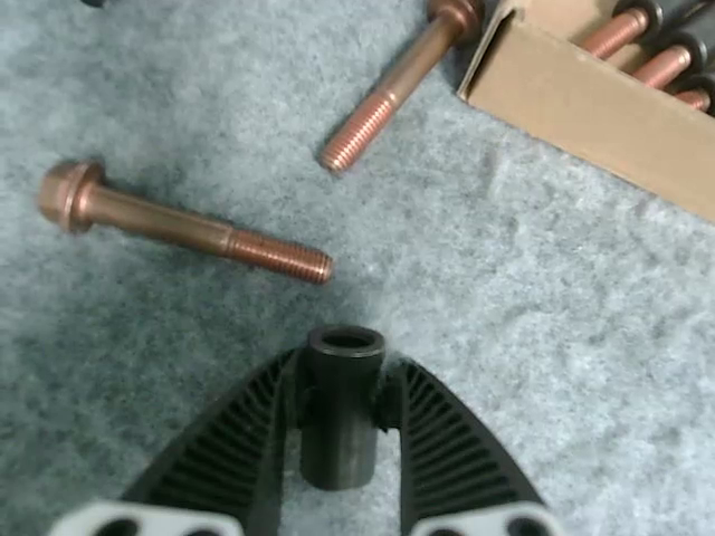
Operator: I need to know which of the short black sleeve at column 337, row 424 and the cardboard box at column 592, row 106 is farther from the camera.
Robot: the cardboard box
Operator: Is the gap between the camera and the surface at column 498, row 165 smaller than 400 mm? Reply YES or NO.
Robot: YES
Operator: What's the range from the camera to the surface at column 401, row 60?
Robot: 158 mm
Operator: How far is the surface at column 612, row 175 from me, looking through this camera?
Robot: 168 mm
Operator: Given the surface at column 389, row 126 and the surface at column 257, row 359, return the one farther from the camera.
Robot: the surface at column 389, row 126
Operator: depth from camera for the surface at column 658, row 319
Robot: 156 mm
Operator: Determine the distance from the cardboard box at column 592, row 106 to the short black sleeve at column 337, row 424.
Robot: 111 mm
